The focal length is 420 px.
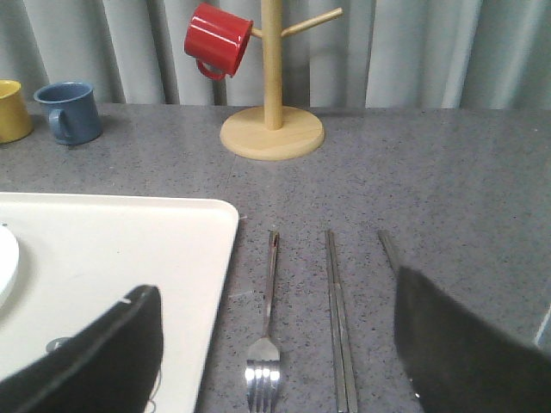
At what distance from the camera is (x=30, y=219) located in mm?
456

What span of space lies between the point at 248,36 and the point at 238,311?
34.7cm

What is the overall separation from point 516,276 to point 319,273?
0.569ft

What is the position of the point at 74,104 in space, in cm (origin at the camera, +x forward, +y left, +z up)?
(56.5, 26.2, 12.2)

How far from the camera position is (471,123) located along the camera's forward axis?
2.040 ft

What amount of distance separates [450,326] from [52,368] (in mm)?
76

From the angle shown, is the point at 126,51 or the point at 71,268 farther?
the point at 126,51

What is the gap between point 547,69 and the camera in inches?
25.01

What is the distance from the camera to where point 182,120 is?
0.65 metres

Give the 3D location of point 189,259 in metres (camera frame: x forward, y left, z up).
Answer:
(0.404, 0.079, -0.060)

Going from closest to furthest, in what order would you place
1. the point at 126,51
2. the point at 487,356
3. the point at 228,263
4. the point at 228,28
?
the point at 487,356, the point at 228,263, the point at 228,28, the point at 126,51

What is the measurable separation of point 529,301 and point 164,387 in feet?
0.98

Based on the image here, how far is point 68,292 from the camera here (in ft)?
1.22

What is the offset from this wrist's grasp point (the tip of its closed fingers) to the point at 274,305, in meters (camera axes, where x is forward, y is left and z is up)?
(0.243, 0.002, -0.060)

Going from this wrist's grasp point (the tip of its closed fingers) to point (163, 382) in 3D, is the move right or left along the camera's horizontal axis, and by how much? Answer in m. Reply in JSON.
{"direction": "left", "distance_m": 0.081}

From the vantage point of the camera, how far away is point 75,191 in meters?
0.50

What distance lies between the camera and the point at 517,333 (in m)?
0.33

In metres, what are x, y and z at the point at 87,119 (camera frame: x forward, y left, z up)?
(0.588, 0.255, 0.107)

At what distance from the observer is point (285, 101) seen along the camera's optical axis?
710 millimetres

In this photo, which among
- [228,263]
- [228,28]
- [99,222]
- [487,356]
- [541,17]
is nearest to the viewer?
[487,356]

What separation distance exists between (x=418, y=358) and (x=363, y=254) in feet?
1.02

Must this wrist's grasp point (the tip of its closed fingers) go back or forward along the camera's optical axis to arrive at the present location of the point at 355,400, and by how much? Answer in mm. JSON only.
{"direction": "forward", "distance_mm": 175}

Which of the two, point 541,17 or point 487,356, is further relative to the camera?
point 541,17

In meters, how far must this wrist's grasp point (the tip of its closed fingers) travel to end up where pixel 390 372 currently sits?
0.23

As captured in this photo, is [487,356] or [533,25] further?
[533,25]

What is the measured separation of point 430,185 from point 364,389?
0.906ft

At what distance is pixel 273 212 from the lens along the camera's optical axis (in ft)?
1.52
